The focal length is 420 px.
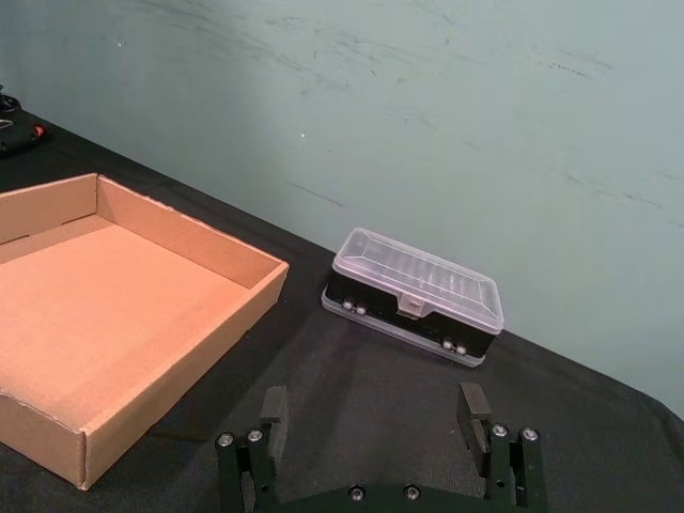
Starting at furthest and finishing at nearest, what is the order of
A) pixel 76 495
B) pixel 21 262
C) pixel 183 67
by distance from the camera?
1. pixel 183 67
2. pixel 21 262
3. pixel 76 495

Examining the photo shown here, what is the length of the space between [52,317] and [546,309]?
0.682m

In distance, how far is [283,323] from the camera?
34.8 centimetres

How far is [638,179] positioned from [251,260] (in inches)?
21.67

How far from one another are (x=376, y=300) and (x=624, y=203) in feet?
1.502

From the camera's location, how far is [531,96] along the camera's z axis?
0.591 m

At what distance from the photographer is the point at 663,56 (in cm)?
52.5

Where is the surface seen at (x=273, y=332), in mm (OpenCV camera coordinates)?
(-54, 60, 335)

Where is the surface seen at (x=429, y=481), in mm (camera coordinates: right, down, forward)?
(55, 140, 261)

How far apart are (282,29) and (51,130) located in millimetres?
373

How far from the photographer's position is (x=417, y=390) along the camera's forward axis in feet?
1.083

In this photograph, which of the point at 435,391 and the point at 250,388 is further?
the point at 435,391

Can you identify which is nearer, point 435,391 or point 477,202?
point 435,391

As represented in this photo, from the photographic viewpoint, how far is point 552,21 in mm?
551

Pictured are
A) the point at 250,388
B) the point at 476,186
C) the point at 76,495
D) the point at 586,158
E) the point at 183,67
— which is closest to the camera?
the point at 76,495

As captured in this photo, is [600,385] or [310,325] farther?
[600,385]

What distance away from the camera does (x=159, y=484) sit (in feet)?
0.679

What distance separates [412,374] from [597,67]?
0.493 meters

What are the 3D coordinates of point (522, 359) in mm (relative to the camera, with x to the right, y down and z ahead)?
(179, 101, 415)

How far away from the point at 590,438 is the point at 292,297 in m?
0.279

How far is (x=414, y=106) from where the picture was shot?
650mm

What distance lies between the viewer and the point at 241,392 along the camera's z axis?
0.272 metres

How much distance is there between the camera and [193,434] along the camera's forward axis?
236 mm
